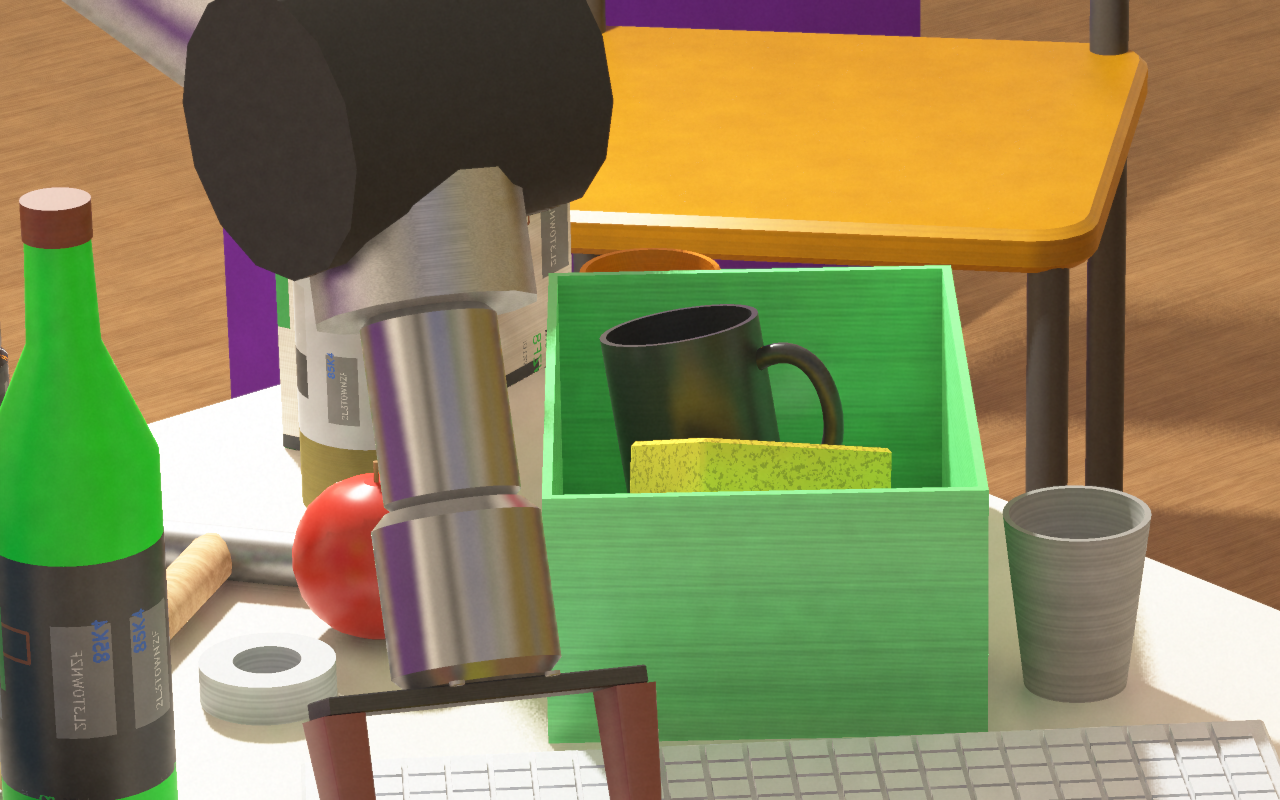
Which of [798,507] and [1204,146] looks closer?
[798,507]

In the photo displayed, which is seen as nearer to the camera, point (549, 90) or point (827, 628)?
point (549, 90)

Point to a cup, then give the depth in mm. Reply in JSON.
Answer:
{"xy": [1076, 587], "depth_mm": 2548}

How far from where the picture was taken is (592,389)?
280.1 cm

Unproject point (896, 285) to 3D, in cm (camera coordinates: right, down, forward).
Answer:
(12.8, -5.7, 278.2)

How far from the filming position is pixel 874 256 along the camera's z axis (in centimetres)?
365.7

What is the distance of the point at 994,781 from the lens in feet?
8.066

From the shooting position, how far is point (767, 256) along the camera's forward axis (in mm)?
3671

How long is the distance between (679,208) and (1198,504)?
0.856m

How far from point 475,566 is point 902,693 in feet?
2.586

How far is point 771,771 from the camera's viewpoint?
247.3cm

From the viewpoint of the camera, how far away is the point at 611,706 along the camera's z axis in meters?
1.812

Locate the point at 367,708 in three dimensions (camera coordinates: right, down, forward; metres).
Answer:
(-0.086, 0.097, 1.767)

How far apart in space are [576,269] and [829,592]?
161.7 centimetres

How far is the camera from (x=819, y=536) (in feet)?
8.236

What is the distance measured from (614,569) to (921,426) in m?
0.337

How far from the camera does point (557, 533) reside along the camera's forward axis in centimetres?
250.9

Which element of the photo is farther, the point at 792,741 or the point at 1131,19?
the point at 1131,19
